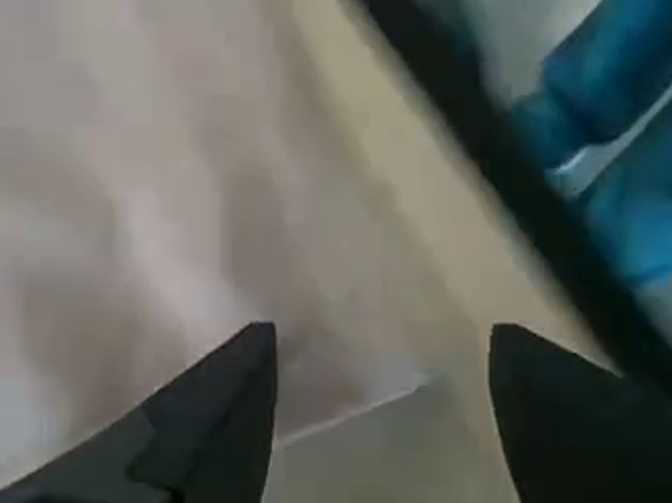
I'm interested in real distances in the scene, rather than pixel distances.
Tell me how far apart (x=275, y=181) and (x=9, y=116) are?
4.8cm

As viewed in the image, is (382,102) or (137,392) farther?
(382,102)

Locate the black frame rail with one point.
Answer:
(482,108)

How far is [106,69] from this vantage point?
12.2cm

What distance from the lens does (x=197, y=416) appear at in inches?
2.79

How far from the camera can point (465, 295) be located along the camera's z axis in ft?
0.428

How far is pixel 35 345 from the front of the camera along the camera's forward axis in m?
0.103

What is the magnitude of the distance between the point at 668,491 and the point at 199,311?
0.076m

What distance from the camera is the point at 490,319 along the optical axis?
13.1 cm

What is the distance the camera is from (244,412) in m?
0.080

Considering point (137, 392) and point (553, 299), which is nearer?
point (137, 392)

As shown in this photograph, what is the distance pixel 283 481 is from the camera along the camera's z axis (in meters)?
0.109

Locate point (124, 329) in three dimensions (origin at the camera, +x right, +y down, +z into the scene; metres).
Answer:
(-0.035, 0.013, 0.109)

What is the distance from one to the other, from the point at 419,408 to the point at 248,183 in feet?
0.171

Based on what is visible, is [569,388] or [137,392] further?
[137,392]

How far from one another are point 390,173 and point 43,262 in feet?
0.221

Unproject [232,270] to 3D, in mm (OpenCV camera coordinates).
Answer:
(-19, 3, 117)

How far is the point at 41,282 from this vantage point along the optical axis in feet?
0.350
